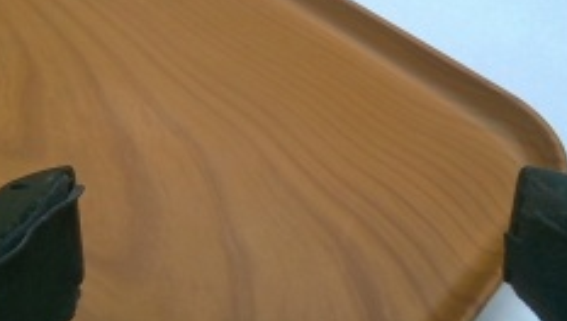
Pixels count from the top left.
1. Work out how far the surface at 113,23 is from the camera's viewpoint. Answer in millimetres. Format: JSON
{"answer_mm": 215}
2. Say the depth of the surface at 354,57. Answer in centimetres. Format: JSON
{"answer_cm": 21.9}
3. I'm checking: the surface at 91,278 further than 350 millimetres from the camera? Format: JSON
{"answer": false}
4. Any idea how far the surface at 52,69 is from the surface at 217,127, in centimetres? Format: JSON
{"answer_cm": 6.8}
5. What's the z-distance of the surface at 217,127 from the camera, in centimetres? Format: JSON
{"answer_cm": 18.4}
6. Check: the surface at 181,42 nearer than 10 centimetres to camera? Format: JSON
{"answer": false}
